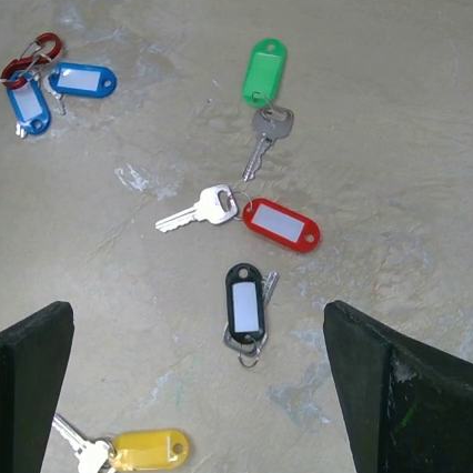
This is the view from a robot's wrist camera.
With the red clip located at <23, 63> as reference, answer right or left: where is the green-tagged key located at <268, 56> in the image?
Options: left | right
right
The red clip stays put; if you carried the red-tagged key located at <268, 219> there, would you move it right or left across the image?
Options: left | right
left
